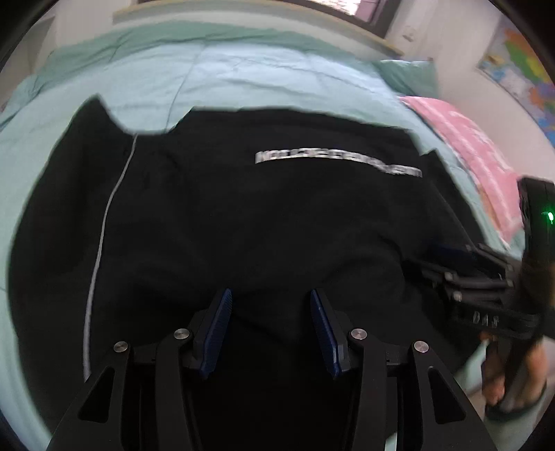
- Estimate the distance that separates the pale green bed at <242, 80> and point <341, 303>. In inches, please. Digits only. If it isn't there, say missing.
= 18.0
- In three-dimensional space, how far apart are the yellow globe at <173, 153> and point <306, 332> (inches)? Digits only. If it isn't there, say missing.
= missing
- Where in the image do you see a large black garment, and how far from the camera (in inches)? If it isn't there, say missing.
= <278, 215>, 5.1 inches
